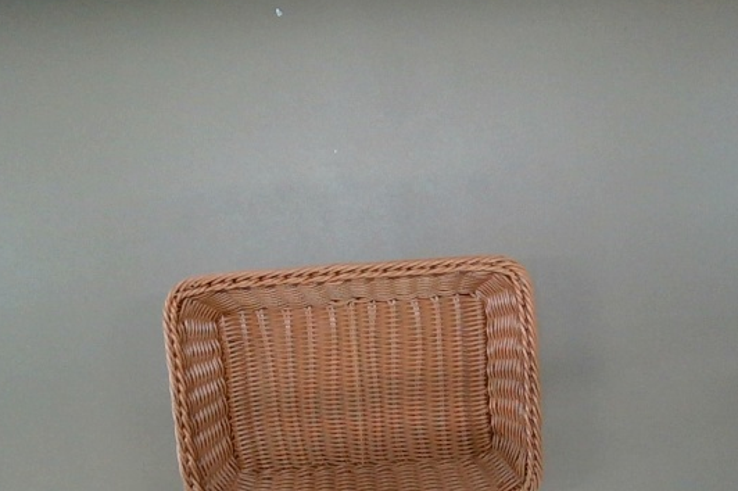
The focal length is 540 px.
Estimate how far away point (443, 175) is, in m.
0.544
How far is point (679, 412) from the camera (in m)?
0.570
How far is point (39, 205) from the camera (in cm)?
54.6
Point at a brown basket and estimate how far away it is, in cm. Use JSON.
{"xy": [347, 391], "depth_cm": 55.8}
